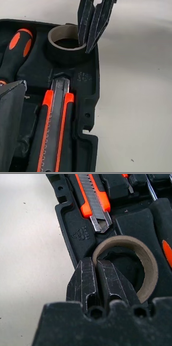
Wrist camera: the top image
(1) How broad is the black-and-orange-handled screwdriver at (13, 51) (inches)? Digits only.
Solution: 0.9
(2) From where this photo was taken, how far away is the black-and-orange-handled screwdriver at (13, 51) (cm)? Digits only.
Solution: 24.4
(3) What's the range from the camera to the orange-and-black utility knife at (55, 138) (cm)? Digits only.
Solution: 19.1
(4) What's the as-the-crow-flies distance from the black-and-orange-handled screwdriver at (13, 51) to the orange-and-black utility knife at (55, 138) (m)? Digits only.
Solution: 0.111
